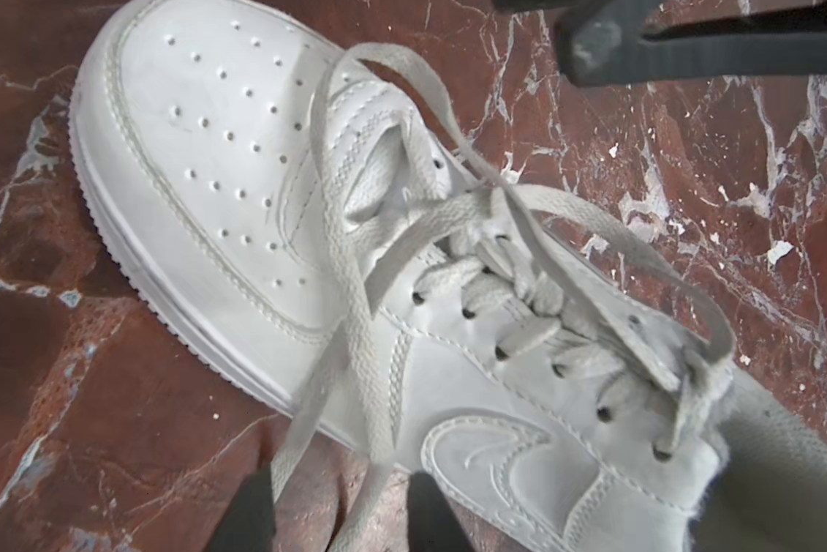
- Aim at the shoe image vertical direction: Up
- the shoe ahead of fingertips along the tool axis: 0.05 meters
